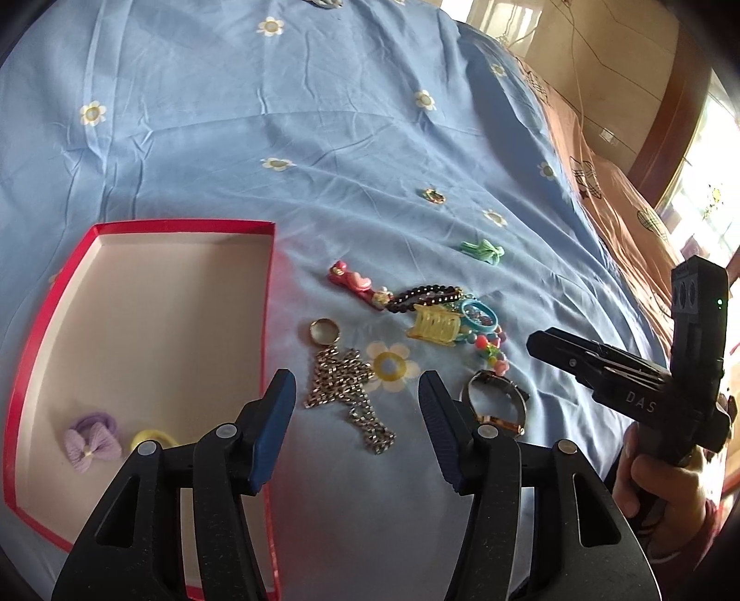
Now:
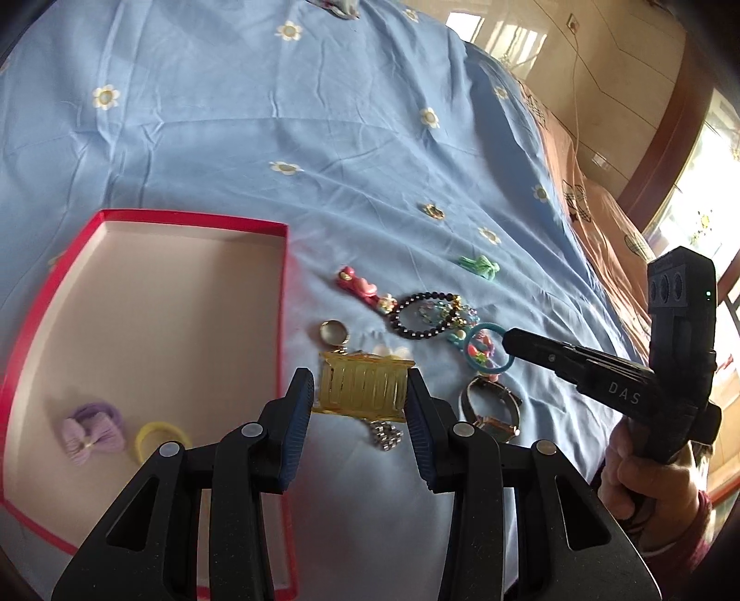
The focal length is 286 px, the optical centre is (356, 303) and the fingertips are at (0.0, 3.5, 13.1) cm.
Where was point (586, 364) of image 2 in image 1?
[604, 371]
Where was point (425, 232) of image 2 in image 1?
[424, 218]
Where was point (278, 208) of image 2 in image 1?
[268, 206]
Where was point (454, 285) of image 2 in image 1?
[455, 272]
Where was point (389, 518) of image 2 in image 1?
[381, 521]
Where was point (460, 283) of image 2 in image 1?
[461, 270]
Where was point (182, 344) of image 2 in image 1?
[173, 352]
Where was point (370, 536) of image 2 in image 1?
[360, 538]
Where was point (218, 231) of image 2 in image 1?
[207, 235]
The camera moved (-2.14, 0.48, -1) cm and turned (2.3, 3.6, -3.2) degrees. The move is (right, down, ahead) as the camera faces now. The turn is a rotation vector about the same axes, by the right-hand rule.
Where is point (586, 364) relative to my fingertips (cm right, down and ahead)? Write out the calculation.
Match in image 1: (604, 371)
Lens distortion: too large to triangulate
Estimated depth ≈ 11.8 cm
Right of the camera ≈ 12.7 cm
Down from the camera ≈ 3.4 cm
Offset = (right, down, depth) − fingertips = (12.7, 3.4, 11.8) − (0.0, 3.5, 13.1) = (12.7, -0.1, -1.3) cm
Would the fingertips close on that exact spot? no
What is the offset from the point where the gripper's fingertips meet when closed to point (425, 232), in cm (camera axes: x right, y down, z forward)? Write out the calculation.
Match in image 1: (424, 218)
Lens distortion: small
With the camera's turn undone = (424, 218) rotated by (-2.3, -3.6, 3.2) degrees = (409, 235)
Disparity in x = 409 − 425 = -16 px
Pixels from centre = 409 − 356 = 53 px
Depth = (focal length × move right − pixels from centre × move ahead) / disparity = (286 × (-2.14) − 53 × (-1)) / (-16) = (-612.04 − (-53)) / (-16) = -559.04 / (-16) = 34.9 cm
Right of the camera ≈ 8.8 cm
Down from the camera ≈ -9.1 cm
Offset = (right, down, depth) − fingertips = (8.8, -9.1, 34.9) − (0.0, 3.5, 13.1) = (8.8, -12.6, 21.8) cm
Would the fingertips close on that exact spot? no
